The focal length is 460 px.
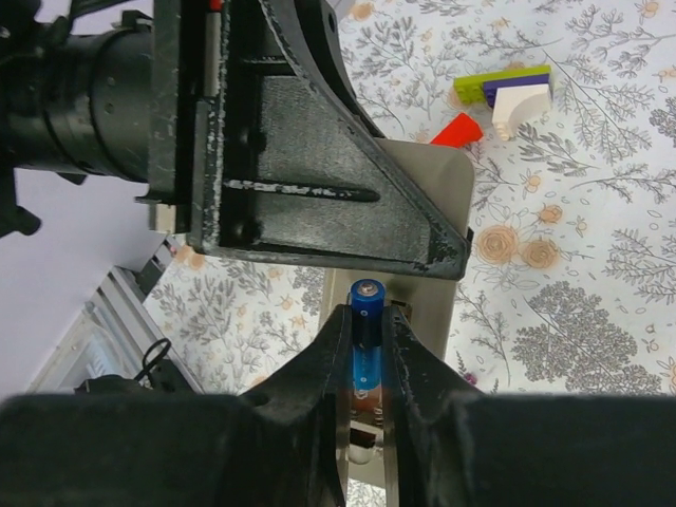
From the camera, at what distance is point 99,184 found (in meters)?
0.659

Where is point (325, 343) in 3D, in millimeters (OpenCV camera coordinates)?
(-3, 21, 107)

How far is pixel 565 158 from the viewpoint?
419mm

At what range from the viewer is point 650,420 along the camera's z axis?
0.031m

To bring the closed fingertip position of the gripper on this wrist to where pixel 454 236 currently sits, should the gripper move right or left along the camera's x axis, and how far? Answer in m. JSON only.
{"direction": "right", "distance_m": 0.027}

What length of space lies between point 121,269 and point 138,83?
643mm

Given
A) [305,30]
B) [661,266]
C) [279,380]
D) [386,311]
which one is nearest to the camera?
[279,380]

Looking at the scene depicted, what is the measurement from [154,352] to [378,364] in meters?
0.554

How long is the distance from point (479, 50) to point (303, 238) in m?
0.451

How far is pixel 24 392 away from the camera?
2.475 ft

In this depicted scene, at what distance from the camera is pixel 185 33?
0.143 m

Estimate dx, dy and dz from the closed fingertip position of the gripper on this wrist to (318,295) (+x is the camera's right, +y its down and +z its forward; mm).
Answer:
(-31, 27, 369)

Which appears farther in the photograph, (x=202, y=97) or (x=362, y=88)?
(x=362, y=88)

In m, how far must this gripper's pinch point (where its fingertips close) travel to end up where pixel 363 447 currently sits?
0.056

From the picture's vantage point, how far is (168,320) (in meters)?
0.633

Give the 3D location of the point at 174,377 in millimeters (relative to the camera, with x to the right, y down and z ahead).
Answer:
(-204, 156, 586)

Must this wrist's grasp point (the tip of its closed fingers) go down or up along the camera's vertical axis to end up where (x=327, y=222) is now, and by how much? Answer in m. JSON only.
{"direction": "up", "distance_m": 0.030}

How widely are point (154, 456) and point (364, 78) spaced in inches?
23.61

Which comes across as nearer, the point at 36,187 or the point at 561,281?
the point at 561,281

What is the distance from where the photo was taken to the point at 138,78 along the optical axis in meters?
0.161

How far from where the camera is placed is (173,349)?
2.009 ft

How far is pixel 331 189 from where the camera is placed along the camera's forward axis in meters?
0.146

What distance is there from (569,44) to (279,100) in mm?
428

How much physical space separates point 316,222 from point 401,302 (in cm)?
4.1

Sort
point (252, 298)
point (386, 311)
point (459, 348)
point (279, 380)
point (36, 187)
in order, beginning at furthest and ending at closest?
1. point (36, 187)
2. point (252, 298)
3. point (459, 348)
4. point (386, 311)
5. point (279, 380)

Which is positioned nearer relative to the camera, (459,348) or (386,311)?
(386,311)

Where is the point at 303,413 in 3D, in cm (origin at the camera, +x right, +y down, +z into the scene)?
(-0.5, 2.2, 6.2)
